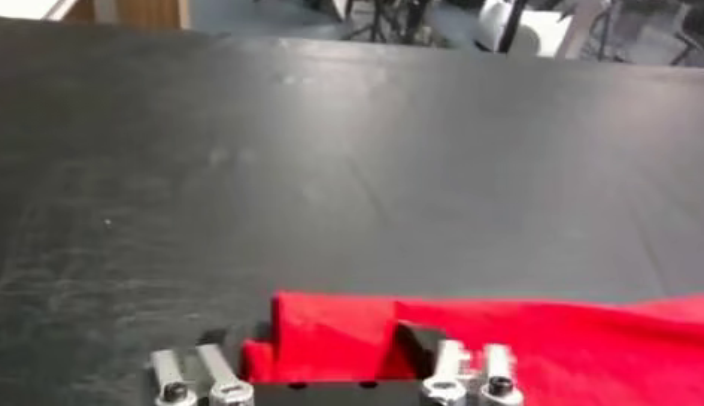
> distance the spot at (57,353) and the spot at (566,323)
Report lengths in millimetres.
231 mm
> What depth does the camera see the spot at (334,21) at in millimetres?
2966 mm
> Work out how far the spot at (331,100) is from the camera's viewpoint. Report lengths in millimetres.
418 mm
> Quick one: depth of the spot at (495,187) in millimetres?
358 mm
